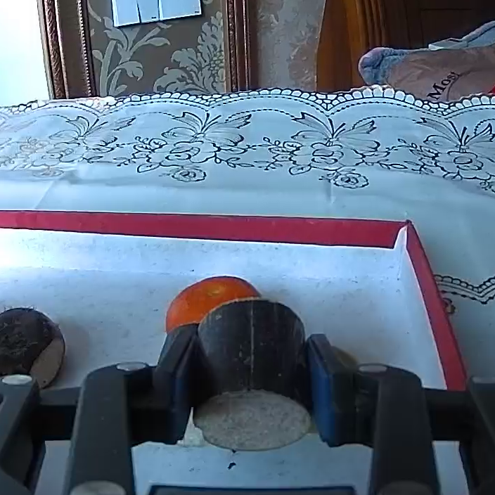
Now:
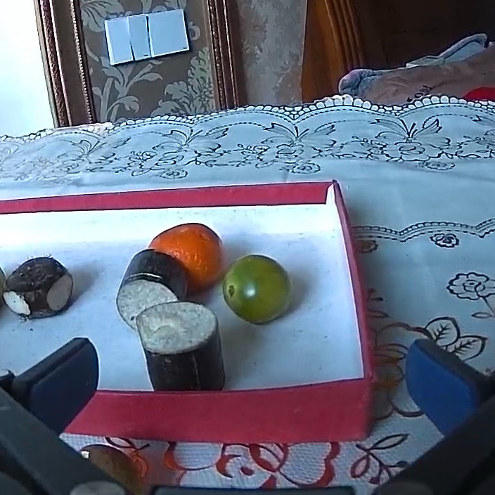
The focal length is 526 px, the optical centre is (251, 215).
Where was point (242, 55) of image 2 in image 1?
[256, 22]
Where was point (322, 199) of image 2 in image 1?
[389, 242]
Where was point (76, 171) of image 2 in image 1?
[71, 159]
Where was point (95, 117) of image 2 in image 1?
[94, 83]
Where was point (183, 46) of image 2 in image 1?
[195, 10]
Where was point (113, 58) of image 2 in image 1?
[117, 19]
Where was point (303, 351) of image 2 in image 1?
hidden
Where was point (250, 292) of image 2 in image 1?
hidden
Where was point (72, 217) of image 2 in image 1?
[64, 240]
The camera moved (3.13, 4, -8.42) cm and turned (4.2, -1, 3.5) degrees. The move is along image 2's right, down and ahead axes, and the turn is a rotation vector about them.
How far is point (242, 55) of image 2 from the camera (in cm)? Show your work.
Match in image 1: (256, 22)
Lens distortion: too large to triangulate
Depth ≈ 121.8 cm
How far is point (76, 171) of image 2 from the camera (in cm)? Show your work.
Match in image 1: (71, 159)
Lens distortion: too large to triangulate
Depth ≈ 54.2 cm
